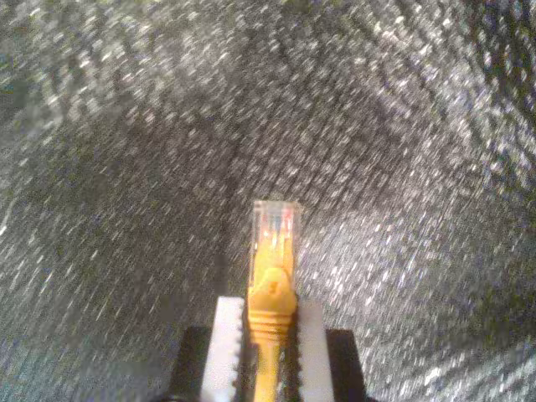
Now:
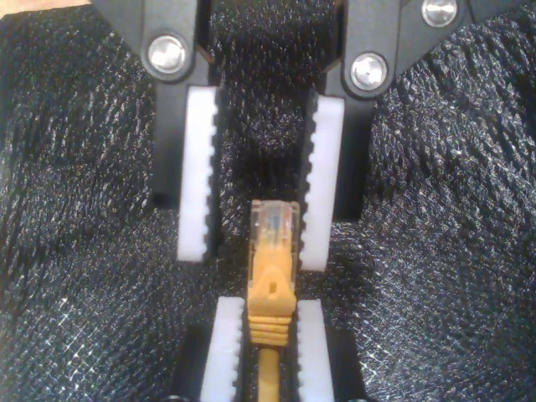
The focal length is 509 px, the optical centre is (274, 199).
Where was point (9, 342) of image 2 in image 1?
out of view
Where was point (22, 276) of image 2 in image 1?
out of view
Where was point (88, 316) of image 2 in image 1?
out of view
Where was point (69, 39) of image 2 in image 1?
out of view
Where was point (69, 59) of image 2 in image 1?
out of view
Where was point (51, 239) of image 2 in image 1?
out of view
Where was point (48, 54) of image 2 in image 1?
out of view
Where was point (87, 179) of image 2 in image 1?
out of view
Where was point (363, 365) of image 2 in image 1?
hidden
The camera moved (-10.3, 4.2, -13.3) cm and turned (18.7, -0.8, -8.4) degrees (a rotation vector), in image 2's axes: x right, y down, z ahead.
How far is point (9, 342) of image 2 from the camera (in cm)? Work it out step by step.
Match in image 1: out of view, so can't triangulate
Depth ≈ 42.8 cm
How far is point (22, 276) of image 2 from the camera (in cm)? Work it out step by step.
Match in image 1: out of view, so can't triangulate
Depth ≈ 43.3 cm
